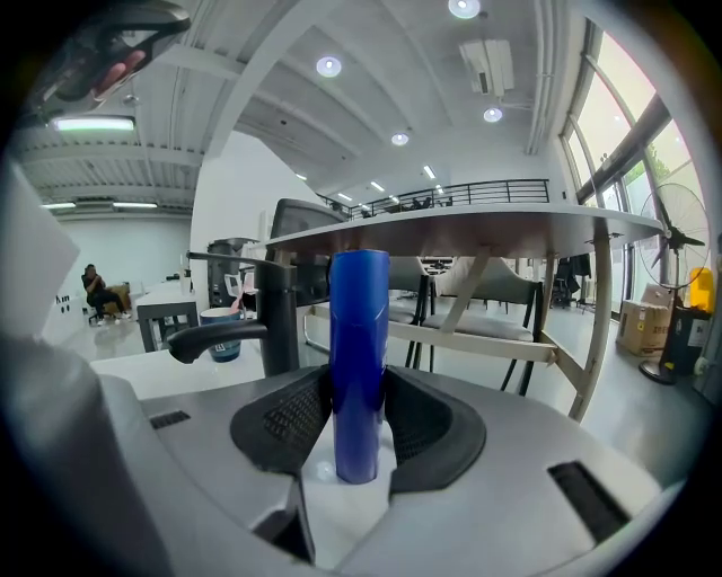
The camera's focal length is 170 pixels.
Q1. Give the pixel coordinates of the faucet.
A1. (x=255, y=325)

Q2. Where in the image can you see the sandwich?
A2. I can't spot any sandwich.

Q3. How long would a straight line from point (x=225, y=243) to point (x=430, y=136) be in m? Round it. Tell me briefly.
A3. Looks like 6.5 metres.

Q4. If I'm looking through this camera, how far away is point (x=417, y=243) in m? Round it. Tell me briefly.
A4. The depth is 0.5 metres.

